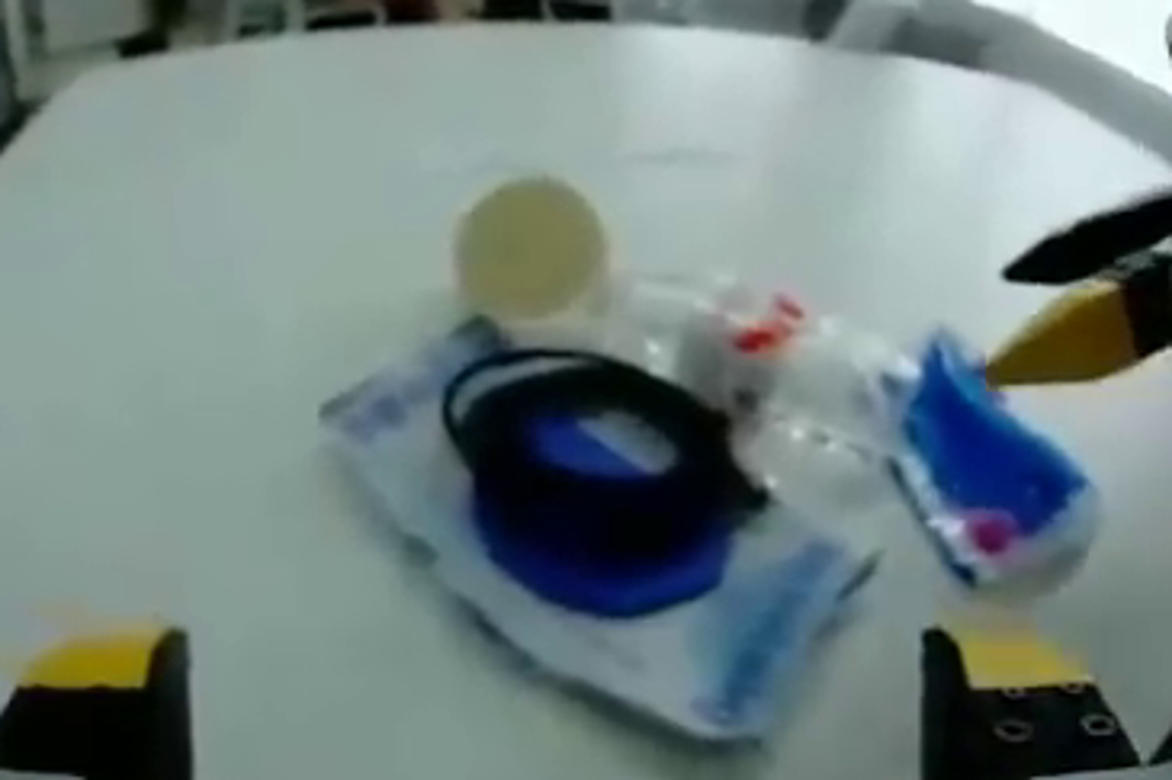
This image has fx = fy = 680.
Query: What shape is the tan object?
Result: Round
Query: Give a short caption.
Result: Assorted items on a white table beneath robot grippers
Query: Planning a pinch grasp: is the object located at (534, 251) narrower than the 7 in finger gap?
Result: yes
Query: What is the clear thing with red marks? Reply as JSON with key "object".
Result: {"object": "clear plastic item, possibly a bottle or packaging"}
